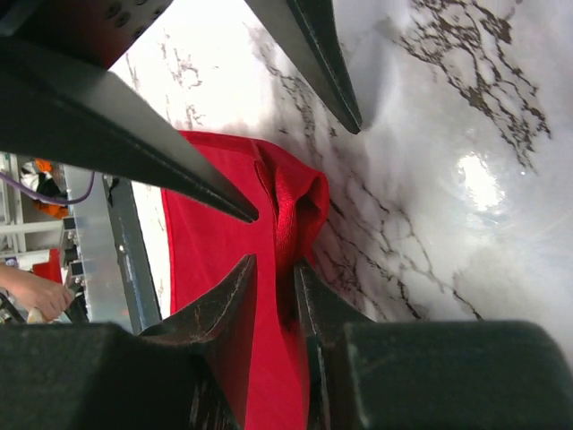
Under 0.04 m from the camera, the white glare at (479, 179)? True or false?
False.
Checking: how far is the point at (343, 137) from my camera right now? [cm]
About 15.0 cm from the camera.
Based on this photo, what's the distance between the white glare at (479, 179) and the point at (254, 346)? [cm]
Looks like 16.3 cm.
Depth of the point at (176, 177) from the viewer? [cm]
The point at (176, 177) sits about 10.6 cm away.
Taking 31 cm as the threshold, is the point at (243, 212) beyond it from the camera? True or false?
False.
